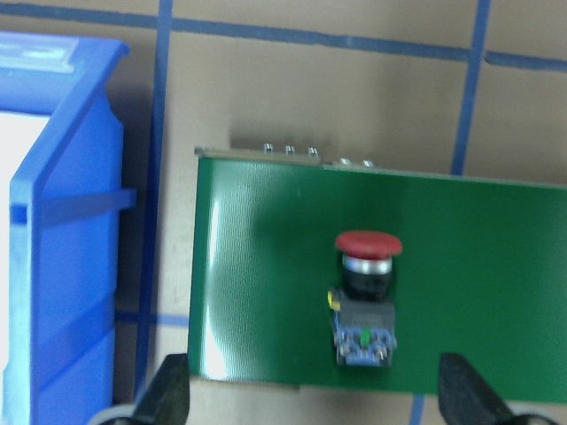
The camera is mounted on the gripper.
Measured sideways from the fingers, the position of the red-capped button is 3.3 centimetres to the right.
The TCP, moving up or down in the tool frame to center on the red-capped button, needs to go 2.8 centimetres up.
Seen from the camera, the red-capped button lies at a depth of 25.6 centimetres.
